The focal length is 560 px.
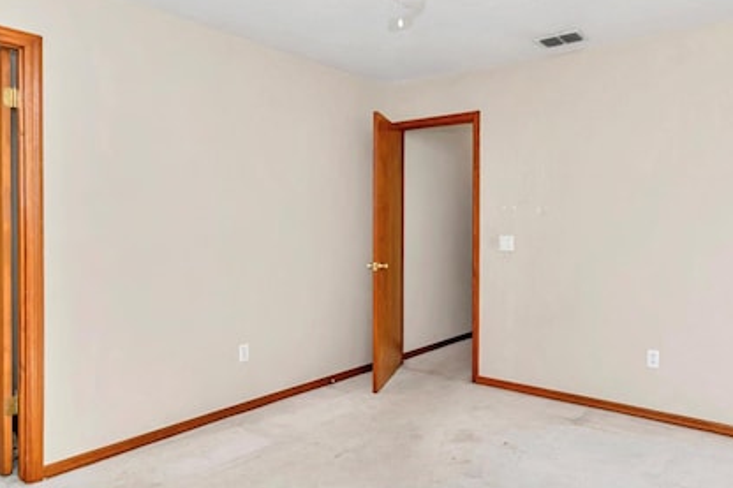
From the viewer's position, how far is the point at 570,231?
3.78 meters

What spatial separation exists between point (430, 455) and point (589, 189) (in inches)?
80.5

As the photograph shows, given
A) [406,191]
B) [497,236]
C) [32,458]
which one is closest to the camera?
[32,458]

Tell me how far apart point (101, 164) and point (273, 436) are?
178cm

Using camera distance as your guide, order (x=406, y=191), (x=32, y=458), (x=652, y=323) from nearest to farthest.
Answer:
(x=32, y=458), (x=652, y=323), (x=406, y=191)

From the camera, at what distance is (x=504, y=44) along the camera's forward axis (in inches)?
143

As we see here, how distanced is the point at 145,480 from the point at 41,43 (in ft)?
7.11

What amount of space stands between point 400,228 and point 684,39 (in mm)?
2612

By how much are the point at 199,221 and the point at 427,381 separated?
2.13 m

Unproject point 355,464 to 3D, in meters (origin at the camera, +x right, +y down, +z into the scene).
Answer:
(-0.05, 1.14, 2.91)

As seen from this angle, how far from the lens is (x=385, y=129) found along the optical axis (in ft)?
14.2

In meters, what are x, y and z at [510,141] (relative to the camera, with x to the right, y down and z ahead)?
(1.09, -0.77, 4.09)

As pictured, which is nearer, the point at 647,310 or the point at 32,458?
the point at 32,458

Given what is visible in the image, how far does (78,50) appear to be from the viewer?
9.93ft

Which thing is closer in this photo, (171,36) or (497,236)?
(171,36)

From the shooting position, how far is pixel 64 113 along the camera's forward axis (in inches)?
118

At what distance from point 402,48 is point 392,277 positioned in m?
1.85

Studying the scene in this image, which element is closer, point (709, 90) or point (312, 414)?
point (709, 90)

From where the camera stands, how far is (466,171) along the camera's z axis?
19.6 ft

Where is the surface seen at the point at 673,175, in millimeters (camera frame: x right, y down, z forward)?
(1929, -431, 3282)

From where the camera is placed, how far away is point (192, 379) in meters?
3.56

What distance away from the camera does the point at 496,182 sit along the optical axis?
13.8 feet

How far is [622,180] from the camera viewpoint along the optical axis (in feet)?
11.5
